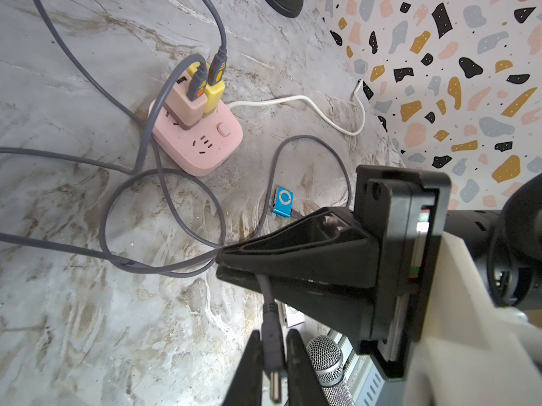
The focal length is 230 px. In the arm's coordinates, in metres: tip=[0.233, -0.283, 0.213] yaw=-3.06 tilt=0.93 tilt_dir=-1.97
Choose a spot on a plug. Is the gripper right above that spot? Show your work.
Plug: pixel (273, 352)
Where the gripper would land: (273, 341)
Error right in the image ≈ -0.006 m
Error up in the image ≈ -0.002 m
Image right, in the arm's axes = (cos(yaw), sin(yaw)) = (cos(-3.06), sin(-3.06)) = (-0.997, -0.082)
Image up, in the arm's axes = (-sin(yaw), cos(yaw)) = (0.082, -0.997)
Move = error right × image right + error up × image up = -0.006 × (-0.997, -0.082) + (-0.002) × (0.082, -0.997) = (0.006, 0.002) m
Target = tip + move = (0.233, -0.283) + (0.006, 0.002) = (0.239, -0.281) m
Length of the move = √(0.006² + 0.002²) = 0.006 m
Lined up (within 0.02 m)? 0.006 < 0.02, so yes
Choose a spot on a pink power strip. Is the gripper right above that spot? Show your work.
Pink power strip: pixel (206, 147)
Where the gripper would land: (273, 341)
Error right in the image ≈ 0.003 m
Error up in the image ≈ 0.179 m
Image right, in the arm's axes = (cos(yaw), sin(yaw)) = (cos(-3.06), sin(-3.06)) = (-0.997, -0.082)
Image up, in the arm's axes = (-sin(yaw), cos(yaw)) = (0.082, -0.997)
Move = error right × image right + error up × image up = 0.003 × (-0.997, -0.082) + 0.179 × (0.082, -0.997) = (0.012, -0.179) m
Target = tip + move = (0.233, -0.283) + (0.012, -0.179) = (0.245, -0.462) m
Length of the move = √(0.012² + (-0.179)²) = 0.179 m
Lined up (within 0.02 m)? 0.179 ≥ 0.02, so no
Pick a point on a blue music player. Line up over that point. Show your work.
Blue music player: pixel (282, 201)
Where the gripper would land: (273, 341)
Error right in the image ≈ 0.127 m
Error up in the image ≈ 0.142 m
Image right, in the arm's axes = (cos(yaw), sin(yaw)) = (cos(-3.06), sin(-3.06)) = (-0.997, -0.082)
Image up, in the arm's axes = (-sin(yaw), cos(yaw)) = (0.082, -0.997)
Move = error right × image right + error up × image up = 0.127 × (-0.997, -0.082) + 0.142 × (0.082, -0.997) = (-0.115, -0.152) m
Target = tip + move = (0.233, -0.283) + (-0.115, -0.152) = (0.118, -0.435) m
Length of the move = √((-0.115)² + (-0.152)²) = 0.191 m
Lined up to begin with (within 0.02 m)? 0.191 ≥ 0.02, so no
